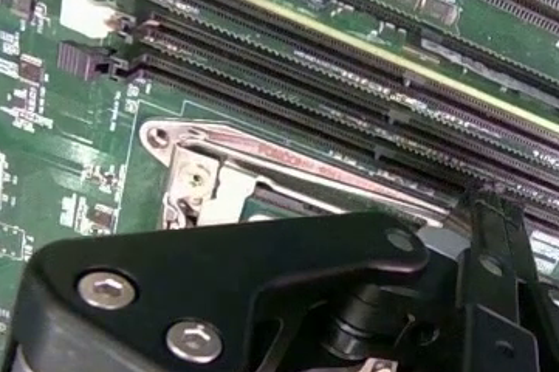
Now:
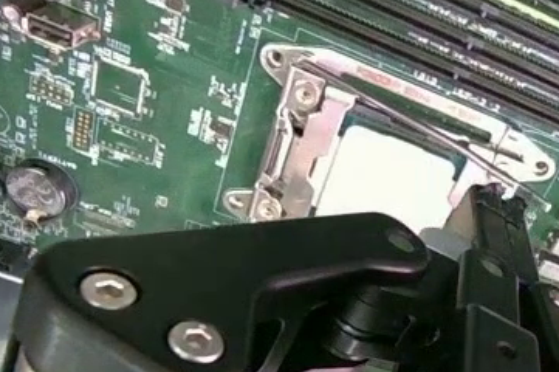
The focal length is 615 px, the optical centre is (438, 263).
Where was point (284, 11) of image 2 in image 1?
[161, 81]
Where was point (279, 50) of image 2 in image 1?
[163, 126]
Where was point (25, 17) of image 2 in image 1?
out of view
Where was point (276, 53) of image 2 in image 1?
[159, 130]
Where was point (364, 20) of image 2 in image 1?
[263, 91]
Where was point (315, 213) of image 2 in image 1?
hidden
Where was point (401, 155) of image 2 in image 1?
hidden
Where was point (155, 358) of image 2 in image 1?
on the gripper
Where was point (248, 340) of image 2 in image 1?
on the gripper
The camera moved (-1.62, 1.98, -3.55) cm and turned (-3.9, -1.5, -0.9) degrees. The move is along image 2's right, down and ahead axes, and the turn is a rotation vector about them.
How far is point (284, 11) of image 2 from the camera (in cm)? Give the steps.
Match in image 1: (161, 81)
Lens distortion: small
With the camera's turn undone = (161, 81) rotated by (3.9, 1.5, 0.9) degrees = (177, 33)
Shift in x = 177 - 284 = -107 px
Pixels from centre = 177 - 438 = -261 px
Depth = (focal length * move right - pixels from centre * move ahead) / shift = (615 * (-1.62) - (-261) * (-3.55)) / (-107) = (-996.3 - 926.55) / (-107) = -1922.85 / (-107) = 18.0 cm
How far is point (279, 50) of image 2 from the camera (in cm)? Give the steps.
Match in image 1: (163, 126)
Lens distortion: small
With the camera's turn undone = (163, 126) rotated by (3.9, 1.5, 0.9) degrees = (180, 79)
Shift in x = 180 - 279 = -99 px
Pixels from centre = 180 - 438 = -258 px
Depth = (focal length * move right - pixels from centre * move ahead) / shift = (615 * (-1.62) - (-258) * (-3.55)) / (-99) = (-996.3 - 915.9) / (-99) = -1912.2 / (-99) = 19.3 cm
